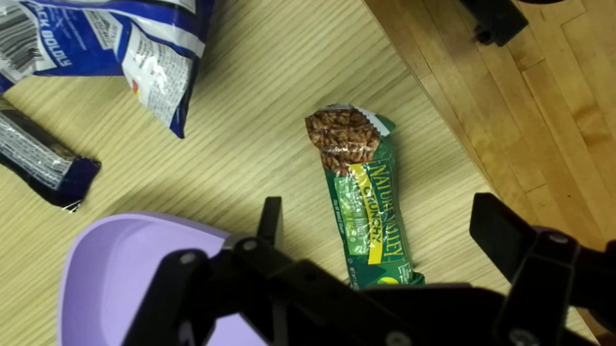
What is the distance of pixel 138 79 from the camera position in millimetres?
188

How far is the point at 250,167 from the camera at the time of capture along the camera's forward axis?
0.24 metres

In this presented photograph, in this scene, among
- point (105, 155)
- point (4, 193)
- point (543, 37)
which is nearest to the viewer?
point (105, 155)

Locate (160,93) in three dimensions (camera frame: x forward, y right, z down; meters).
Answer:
(0.185, -0.079, -0.040)

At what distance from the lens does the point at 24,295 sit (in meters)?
0.30

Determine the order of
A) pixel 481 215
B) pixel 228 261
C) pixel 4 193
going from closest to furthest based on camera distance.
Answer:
pixel 228 261 < pixel 481 215 < pixel 4 193

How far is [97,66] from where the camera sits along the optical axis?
0.21m

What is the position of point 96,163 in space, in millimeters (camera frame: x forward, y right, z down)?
(254, -155, -4)

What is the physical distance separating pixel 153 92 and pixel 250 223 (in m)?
0.11

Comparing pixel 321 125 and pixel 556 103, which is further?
pixel 556 103

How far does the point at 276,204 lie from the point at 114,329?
242 millimetres

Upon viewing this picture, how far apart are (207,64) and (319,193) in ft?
0.37

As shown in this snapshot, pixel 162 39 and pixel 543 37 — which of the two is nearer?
pixel 162 39

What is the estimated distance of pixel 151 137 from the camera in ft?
0.81

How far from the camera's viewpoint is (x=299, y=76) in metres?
0.22

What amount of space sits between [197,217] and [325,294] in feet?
0.64

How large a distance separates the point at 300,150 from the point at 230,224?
0.08 m

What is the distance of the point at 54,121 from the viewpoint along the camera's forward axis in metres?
0.25

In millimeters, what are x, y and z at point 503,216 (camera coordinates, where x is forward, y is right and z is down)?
(131, 72, 18)

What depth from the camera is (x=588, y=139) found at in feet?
2.87

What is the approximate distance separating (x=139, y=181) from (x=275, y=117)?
113 mm

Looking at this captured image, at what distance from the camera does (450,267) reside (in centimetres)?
24.1
